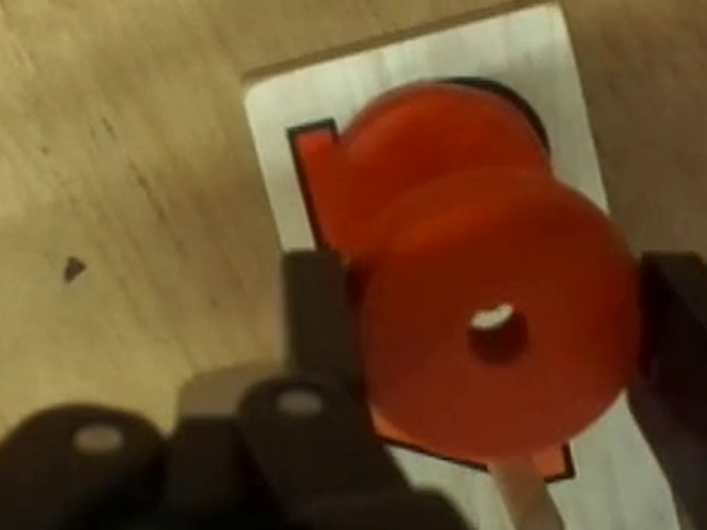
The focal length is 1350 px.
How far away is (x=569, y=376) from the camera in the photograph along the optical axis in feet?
0.561

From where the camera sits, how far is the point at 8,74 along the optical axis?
22.5 centimetres

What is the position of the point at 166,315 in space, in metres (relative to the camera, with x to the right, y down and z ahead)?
(-0.033, 0.009, 0.239)

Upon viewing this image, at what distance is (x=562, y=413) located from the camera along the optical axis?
0.172 metres

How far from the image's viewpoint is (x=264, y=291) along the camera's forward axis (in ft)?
0.783

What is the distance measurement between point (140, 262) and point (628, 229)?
0.279 ft

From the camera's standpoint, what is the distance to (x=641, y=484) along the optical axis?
0.251 meters

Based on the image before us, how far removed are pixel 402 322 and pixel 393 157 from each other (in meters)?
0.042

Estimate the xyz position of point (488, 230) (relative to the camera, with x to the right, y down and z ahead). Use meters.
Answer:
(0.016, -0.004, 0.167)

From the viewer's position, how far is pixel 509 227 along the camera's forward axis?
0.167m

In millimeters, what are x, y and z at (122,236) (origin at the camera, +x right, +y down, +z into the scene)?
(-41, -5, 235)

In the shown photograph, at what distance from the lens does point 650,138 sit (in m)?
0.234

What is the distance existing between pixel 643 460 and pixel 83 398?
101mm

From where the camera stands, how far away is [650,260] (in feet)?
0.547

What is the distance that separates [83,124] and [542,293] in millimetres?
96

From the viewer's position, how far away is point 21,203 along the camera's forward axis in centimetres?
23.2
